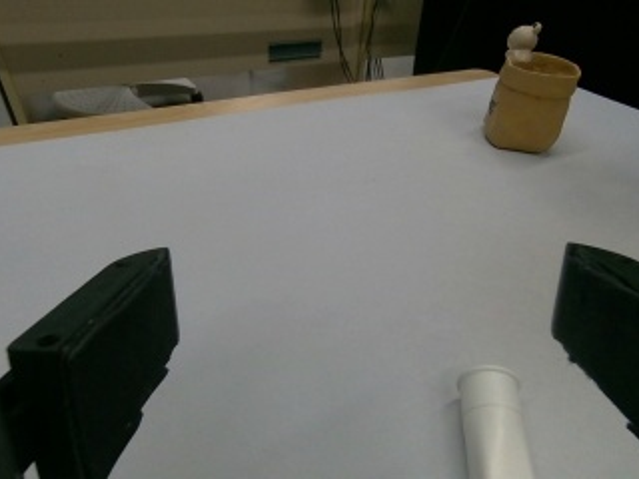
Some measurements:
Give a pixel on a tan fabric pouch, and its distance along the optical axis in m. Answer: x=532, y=98, 0.386m
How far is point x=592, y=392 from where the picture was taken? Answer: approx. 0.209m
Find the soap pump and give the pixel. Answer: No soap pump in view, so I can't say.
